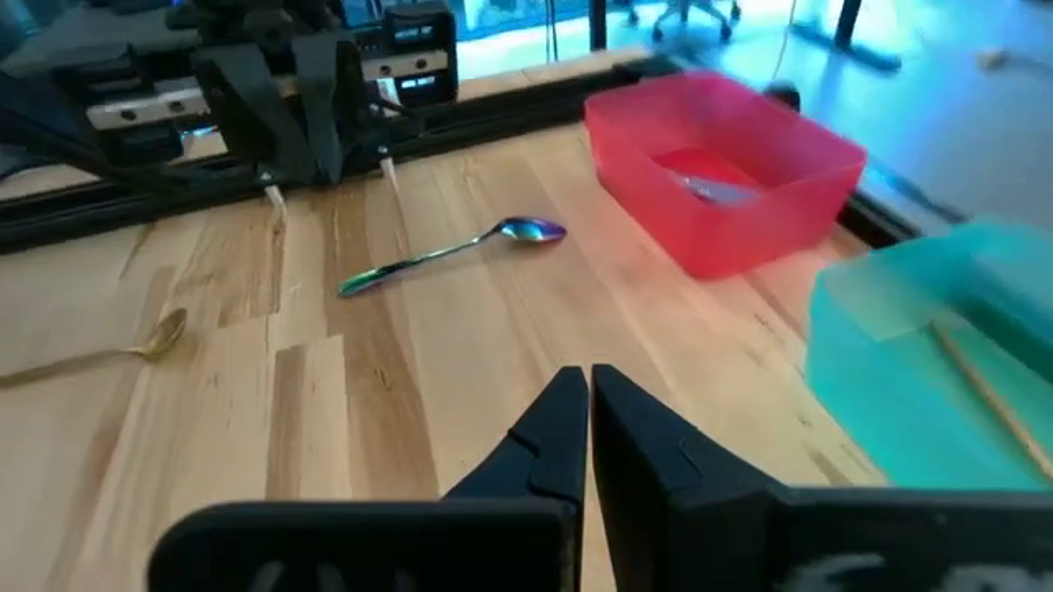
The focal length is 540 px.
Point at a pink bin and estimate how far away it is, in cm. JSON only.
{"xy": [685, 124], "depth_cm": 47.7}
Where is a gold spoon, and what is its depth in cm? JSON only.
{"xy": [166, 334], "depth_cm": 36.8}
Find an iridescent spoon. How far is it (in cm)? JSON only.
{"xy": [524, 229], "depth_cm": 40.1}
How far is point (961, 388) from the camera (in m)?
0.281
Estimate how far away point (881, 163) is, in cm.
201.2
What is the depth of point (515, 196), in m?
0.464
